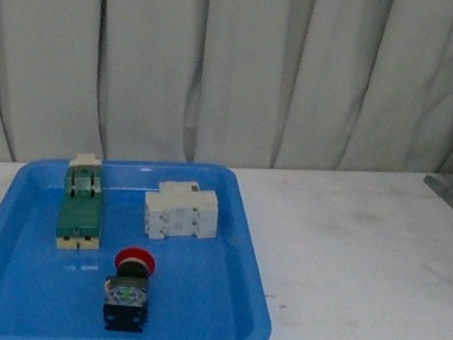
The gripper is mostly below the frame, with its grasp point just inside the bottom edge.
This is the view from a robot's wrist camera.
Operator: Distance between end-effector fingertips and the blue tray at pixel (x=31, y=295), in cm?
Robot: The fingertips are 42.9 cm from the blue tray.
